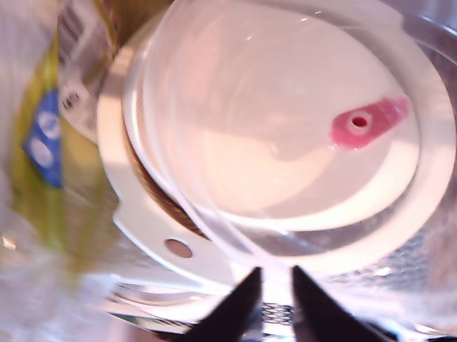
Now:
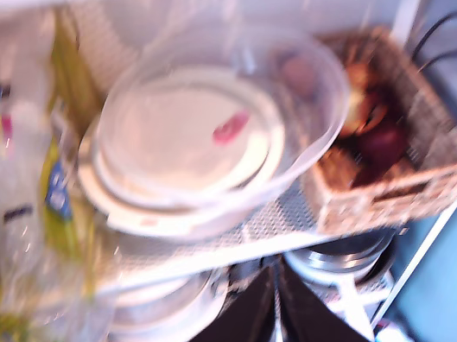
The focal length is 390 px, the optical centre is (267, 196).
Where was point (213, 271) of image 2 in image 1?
hidden
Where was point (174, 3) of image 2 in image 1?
out of view
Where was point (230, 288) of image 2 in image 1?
hidden
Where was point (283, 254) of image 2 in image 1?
hidden
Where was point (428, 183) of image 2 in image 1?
out of view
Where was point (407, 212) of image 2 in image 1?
out of view
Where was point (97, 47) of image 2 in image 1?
out of view
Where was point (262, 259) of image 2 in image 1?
hidden
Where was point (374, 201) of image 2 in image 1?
out of view
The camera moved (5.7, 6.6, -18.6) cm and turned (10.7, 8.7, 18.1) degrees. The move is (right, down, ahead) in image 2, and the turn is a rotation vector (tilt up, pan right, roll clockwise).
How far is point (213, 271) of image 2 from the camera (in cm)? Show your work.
Match in image 1: hidden, so can't triangulate
Depth by eye ~ 69.9 cm
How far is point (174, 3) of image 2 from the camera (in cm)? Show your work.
Match in image 1: out of view, so can't triangulate
Depth by eye ~ 54.4 cm
